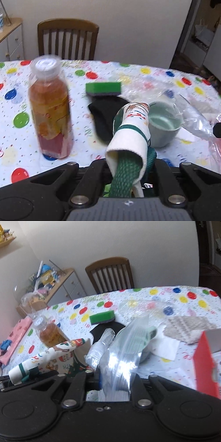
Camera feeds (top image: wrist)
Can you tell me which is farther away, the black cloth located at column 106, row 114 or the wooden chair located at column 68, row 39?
The wooden chair, by depth.

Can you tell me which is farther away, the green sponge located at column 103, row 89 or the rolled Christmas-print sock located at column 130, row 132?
The green sponge, by depth.

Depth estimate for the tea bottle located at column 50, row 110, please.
The camera is 21 cm from the tea bottle located at column 50, row 110.

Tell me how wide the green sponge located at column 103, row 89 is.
Maybe 3 cm.

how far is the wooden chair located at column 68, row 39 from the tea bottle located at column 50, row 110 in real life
About 104 cm, straight-line.

